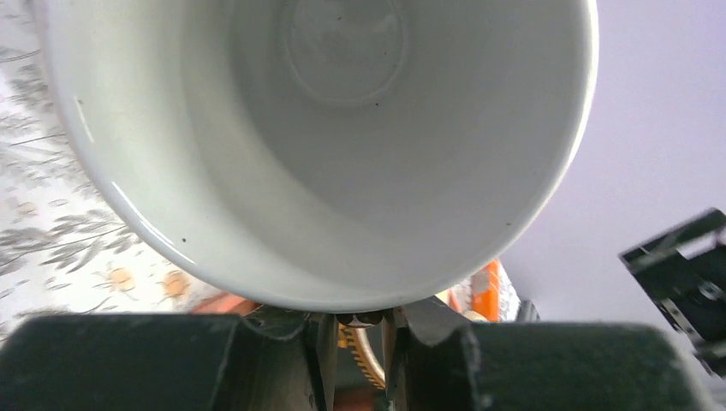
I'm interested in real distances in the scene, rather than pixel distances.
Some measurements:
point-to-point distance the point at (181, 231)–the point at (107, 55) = 40 millimetres
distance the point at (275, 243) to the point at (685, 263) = 461 millimetres
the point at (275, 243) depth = 92 millimetres
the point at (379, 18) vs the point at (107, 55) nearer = The point at (107, 55)
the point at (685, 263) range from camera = 379 millimetres
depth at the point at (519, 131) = 90 millimetres
